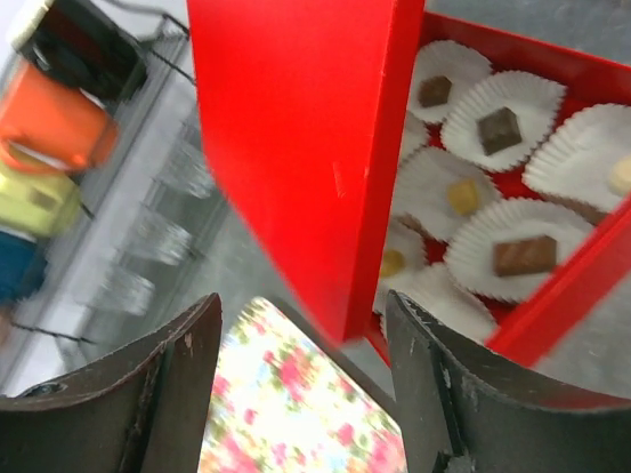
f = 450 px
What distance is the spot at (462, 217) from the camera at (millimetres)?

316 millimetres

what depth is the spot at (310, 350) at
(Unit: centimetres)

36.9 centimetres

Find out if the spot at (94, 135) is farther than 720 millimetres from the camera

nope

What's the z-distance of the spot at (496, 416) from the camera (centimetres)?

6.4 centimetres

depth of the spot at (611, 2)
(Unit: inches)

12.5 inches

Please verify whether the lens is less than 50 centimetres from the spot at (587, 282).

yep

